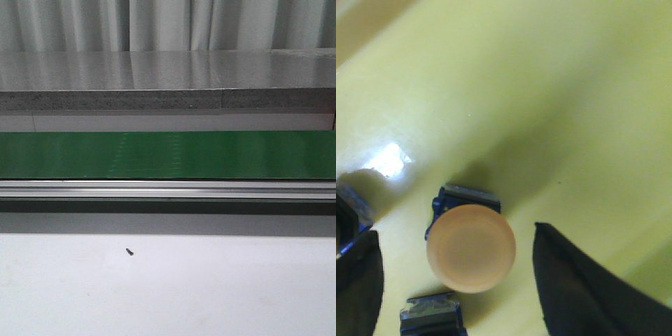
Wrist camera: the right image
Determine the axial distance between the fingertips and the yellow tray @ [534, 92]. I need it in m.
~0.122 metres
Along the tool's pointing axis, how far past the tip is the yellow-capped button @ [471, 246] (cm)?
~2.8 centimetres
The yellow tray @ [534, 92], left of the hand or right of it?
Right
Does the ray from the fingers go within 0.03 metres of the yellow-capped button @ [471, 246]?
Yes
